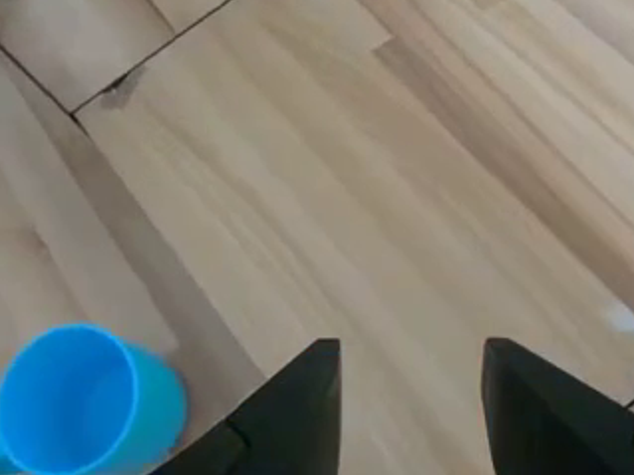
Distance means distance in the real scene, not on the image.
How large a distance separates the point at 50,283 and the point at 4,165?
116mm

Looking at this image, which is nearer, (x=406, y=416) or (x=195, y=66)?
(x=406, y=416)

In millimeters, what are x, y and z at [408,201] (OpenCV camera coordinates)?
(68, -26, 470)

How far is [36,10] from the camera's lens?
597mm

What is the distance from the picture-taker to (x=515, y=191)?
18.18 inches

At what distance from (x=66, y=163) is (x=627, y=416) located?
0.525m

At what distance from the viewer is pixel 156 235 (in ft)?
1.636

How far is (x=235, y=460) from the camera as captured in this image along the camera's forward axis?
0.214 feet

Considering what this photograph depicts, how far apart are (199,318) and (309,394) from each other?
398 mm

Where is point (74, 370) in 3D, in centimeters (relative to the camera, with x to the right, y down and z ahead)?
(-15.8, 8.7, 43.1)

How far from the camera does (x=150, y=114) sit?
0.536 metres

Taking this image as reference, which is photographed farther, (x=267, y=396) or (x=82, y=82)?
(x=82, y=82)

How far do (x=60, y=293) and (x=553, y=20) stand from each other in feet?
1.437

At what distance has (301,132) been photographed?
19.89 inches

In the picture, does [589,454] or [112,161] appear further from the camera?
[112,161]

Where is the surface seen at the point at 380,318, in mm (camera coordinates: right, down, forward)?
(45, 56, 443)

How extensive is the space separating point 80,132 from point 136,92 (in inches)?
2.19

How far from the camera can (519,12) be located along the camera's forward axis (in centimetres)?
51.5

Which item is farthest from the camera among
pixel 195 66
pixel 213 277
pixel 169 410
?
pixel 195 66

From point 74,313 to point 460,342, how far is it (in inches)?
11.09

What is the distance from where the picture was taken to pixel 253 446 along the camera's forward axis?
0.223 feet

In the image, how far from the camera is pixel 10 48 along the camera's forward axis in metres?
0.587

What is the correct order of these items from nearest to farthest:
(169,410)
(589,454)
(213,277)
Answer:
(589,454) → (169,410) → (213,277)
